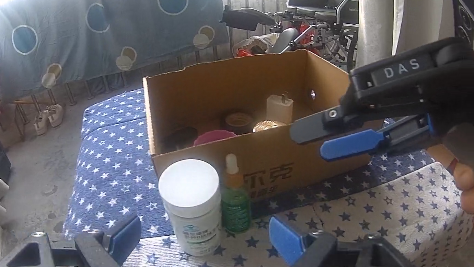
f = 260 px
farther from lens, the cardboard box at (196, 95) or the white-lidded jar = the cardboard box
camera range to the white charger block = 0.414m
the white-lidded jar_width = 0.048m
